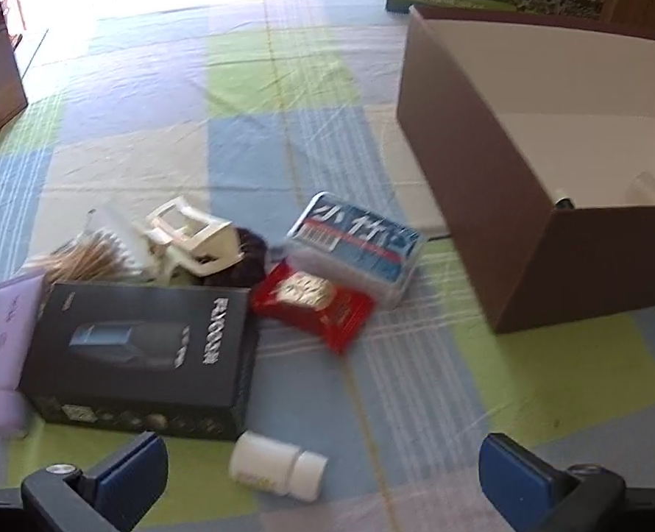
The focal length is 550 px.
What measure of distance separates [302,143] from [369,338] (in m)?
0.203

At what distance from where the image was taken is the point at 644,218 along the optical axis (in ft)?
0.924

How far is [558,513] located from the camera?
0.255ft

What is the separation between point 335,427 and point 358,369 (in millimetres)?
42

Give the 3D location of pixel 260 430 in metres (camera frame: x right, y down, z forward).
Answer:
(-0.039, 0.095, 0.306)

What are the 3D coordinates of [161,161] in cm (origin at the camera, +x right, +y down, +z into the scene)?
(-14.1, -9.1, 44.9)

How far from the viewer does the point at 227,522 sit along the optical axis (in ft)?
0.878

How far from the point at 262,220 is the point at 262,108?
149mm

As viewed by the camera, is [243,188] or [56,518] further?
[243,188]

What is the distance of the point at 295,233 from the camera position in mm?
366

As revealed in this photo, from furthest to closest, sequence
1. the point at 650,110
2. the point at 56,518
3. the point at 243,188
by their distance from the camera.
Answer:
the point at 650,110, the point at 243,188, the point at 56,518

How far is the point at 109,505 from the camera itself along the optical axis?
10.3 centimetres

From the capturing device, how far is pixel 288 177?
0.444 m

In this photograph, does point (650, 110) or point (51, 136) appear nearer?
point (51, 136)

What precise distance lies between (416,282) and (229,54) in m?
0.352

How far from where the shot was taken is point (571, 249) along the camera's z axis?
29.4cm

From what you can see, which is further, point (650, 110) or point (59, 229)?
point (650, 110)

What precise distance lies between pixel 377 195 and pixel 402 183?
28mm

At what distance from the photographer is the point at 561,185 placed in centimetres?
45.8

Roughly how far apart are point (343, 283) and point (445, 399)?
100mm

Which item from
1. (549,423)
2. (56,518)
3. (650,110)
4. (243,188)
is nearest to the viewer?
(56,518)

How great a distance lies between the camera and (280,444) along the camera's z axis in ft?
0.900

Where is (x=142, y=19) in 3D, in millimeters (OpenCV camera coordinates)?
(-234, -319, 625)
